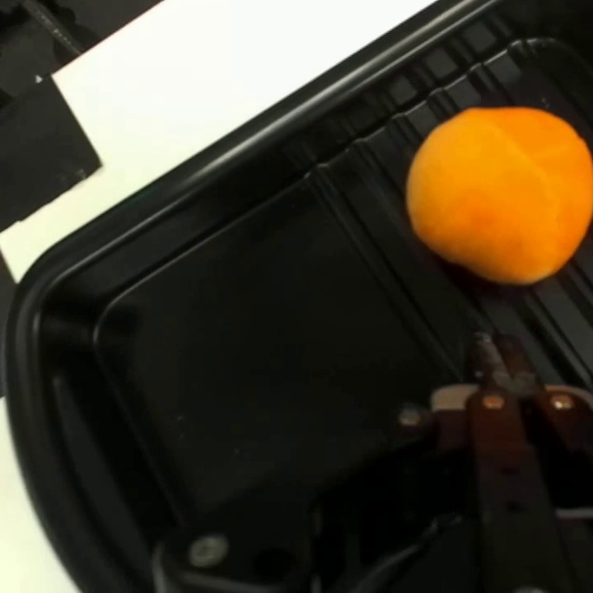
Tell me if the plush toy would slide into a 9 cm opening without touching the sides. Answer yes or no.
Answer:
Yes
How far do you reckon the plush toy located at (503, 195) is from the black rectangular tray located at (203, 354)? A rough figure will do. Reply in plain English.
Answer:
~12 cm
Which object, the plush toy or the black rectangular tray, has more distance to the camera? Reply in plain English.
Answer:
The black rectangular tray is the more distant one.
